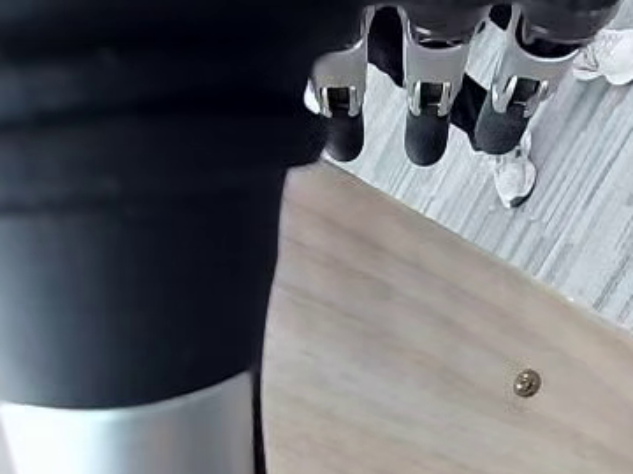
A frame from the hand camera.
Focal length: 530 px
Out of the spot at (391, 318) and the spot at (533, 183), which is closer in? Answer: spot at (391, 318)
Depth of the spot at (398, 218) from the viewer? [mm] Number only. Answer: 185
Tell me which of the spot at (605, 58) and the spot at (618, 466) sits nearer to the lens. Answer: spot at (618, 466)
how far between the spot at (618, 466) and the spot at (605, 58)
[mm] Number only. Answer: 1239
